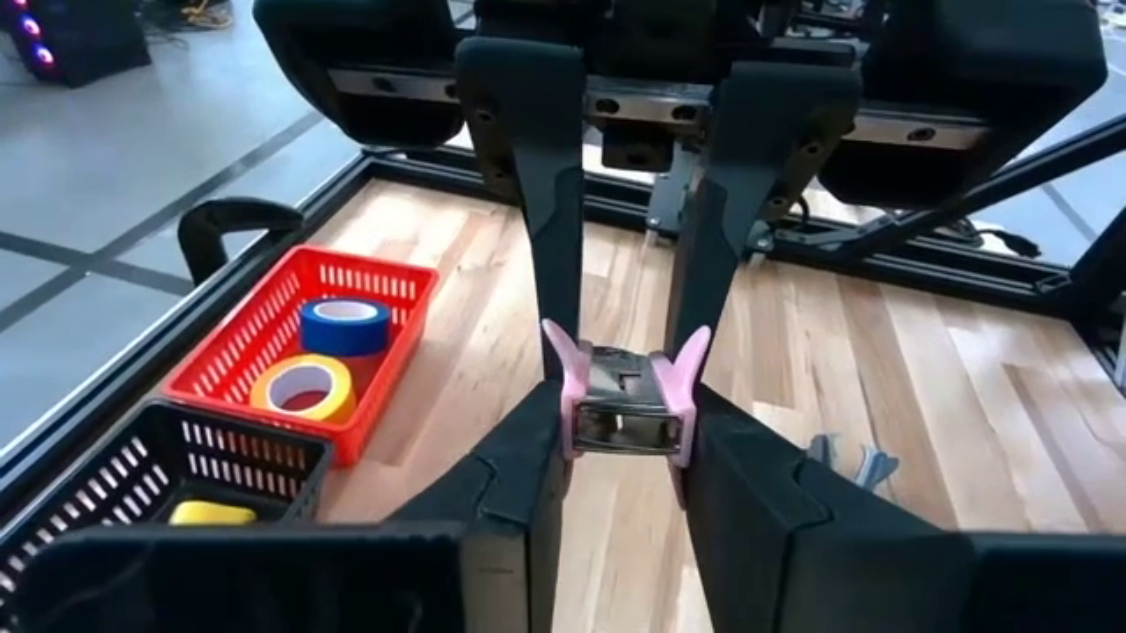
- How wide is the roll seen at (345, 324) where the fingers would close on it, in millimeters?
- 59 millimeters.
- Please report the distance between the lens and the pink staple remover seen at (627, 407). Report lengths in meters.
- 0.090 meters.
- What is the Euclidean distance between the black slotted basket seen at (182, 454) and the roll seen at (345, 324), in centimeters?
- 12.0 centimeters.
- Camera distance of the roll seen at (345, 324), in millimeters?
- 383 millimeters.
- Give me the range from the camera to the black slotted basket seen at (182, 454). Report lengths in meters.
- 0.326 meters.
